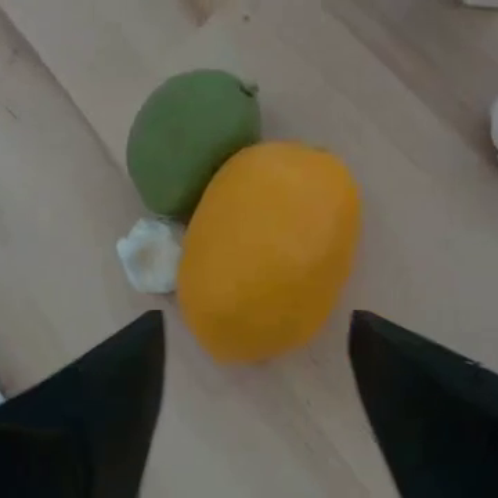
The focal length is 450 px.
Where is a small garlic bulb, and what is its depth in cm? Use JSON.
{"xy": [148, 256], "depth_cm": 18.2}
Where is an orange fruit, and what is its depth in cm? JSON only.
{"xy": [267, 249], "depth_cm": 13.5}
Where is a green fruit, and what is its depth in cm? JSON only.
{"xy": [190, 133], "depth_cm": 16.3}
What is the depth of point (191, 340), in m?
0.19
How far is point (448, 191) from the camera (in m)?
0.17
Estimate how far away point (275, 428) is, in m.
0.18
